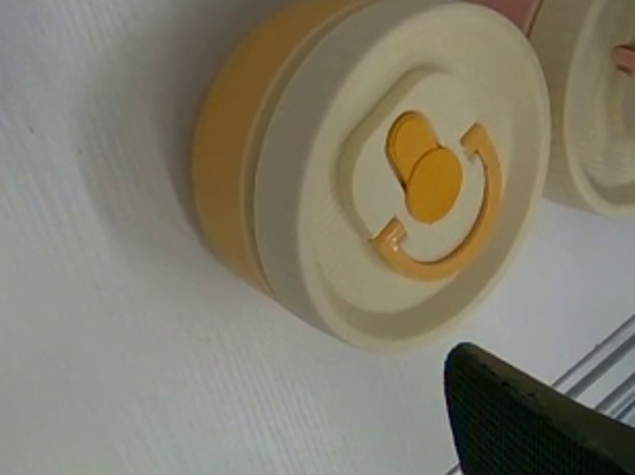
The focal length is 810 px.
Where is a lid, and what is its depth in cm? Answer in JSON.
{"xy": [403, 156], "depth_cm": 24.7}
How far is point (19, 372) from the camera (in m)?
0.277
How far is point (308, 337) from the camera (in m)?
0.344
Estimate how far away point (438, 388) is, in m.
0.404
